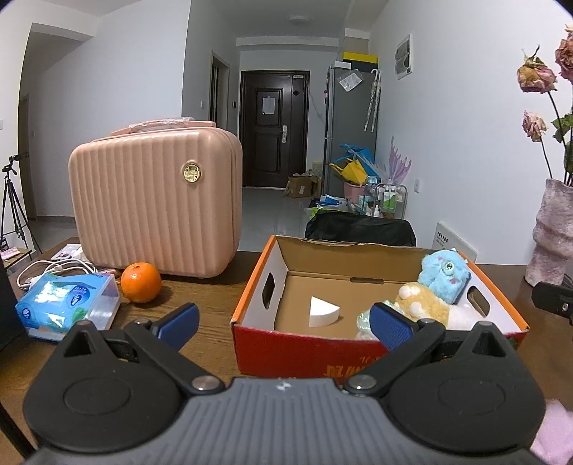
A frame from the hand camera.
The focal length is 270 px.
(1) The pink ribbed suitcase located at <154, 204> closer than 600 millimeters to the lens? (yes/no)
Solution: Yes
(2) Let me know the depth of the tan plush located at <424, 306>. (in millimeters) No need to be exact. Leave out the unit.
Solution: 273
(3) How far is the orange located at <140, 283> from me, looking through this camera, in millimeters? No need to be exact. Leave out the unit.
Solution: 332
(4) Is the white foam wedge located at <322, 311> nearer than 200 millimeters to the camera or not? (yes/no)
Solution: No
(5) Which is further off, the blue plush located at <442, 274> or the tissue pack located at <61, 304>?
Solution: blue plush
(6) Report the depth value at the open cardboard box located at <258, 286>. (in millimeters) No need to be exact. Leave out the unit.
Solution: 303
